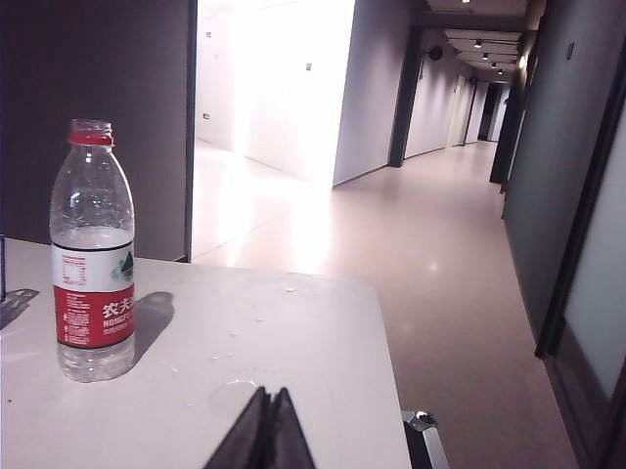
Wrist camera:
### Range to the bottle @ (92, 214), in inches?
14.2 in

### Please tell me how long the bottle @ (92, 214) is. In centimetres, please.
23.1 cm

